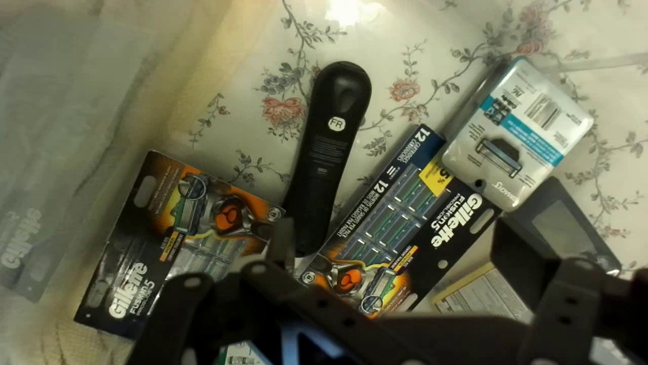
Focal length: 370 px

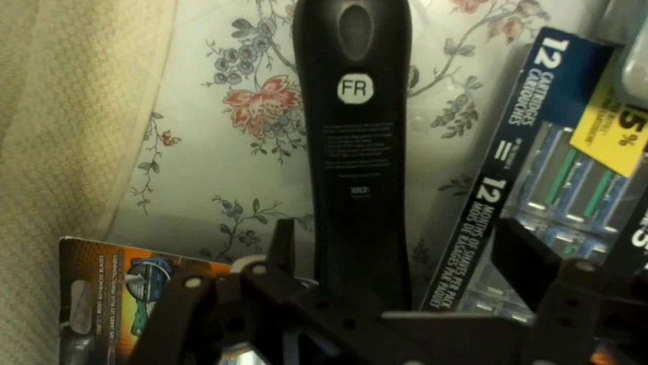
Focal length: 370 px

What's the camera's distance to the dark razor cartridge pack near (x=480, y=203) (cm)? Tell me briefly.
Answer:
Approximately 16.9 centimeters.
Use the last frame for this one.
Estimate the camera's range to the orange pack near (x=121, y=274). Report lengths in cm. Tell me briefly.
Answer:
18.8 centimeters or so.
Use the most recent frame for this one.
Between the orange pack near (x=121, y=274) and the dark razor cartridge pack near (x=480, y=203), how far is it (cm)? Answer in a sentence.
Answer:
That's roughly 17.9 centimeters.
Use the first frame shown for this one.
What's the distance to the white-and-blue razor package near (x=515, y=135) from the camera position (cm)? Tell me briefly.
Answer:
Roughly 32.3 centimeters from the viewpoint.
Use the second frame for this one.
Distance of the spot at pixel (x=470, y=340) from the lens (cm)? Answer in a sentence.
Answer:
I'd say 8.7 centimeters.
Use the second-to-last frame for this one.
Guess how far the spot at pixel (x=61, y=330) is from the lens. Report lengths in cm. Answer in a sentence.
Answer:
It's 36.9 centimeters away.
